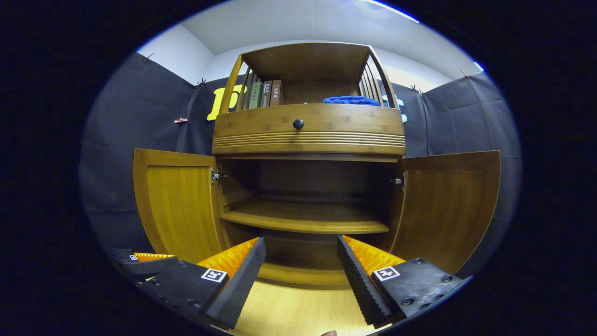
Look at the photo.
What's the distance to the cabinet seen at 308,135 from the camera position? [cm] 11.9 centimetres
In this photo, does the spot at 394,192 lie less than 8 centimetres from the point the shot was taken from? nope
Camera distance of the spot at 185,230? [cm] 9.0 centimetres
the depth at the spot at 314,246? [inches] 10.0 inches
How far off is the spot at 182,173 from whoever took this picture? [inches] 3.7 inches
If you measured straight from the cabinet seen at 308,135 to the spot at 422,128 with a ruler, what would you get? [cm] 38.4 centimetres
